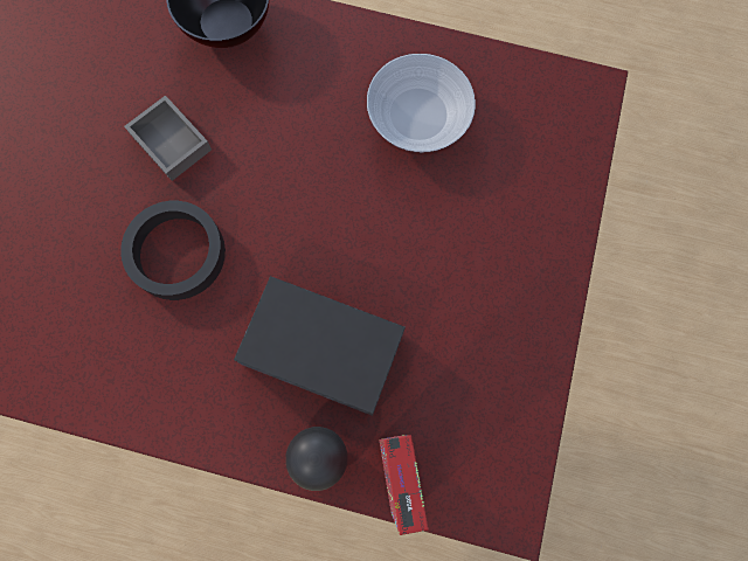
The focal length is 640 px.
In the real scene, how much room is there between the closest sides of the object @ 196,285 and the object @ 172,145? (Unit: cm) 3
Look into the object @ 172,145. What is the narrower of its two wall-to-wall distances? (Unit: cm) 5
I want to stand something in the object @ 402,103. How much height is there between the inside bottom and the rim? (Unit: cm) 3
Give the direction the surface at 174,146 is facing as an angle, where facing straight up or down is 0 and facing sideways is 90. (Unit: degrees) 0
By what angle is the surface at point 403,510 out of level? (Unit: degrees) 0
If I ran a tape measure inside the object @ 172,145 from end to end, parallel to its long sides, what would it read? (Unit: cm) 6
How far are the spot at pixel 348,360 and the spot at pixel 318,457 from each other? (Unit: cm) 9
